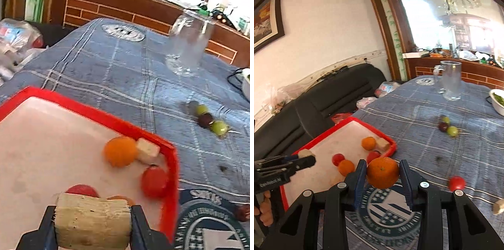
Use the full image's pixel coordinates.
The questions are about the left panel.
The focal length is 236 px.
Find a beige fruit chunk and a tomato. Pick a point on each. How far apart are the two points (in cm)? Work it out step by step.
Beige fruit chunk: pixel (92, 226), depth ≈ 10.2 cm
Tomato: pixel (154, 182), depth ≈ 22.4 cm
Difference in the image plane ≈ 6.1 cm
Depth difference = 22.4 - 10.2 = 12.2 cm
Total distance = sqrt(difference in the image plane^2 + depth difference^2) = sqrt(6.1^2 + 12.2^2) = 13.6 cm
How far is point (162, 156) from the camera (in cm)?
27.1
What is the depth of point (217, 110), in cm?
39.5
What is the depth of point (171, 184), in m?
0.228
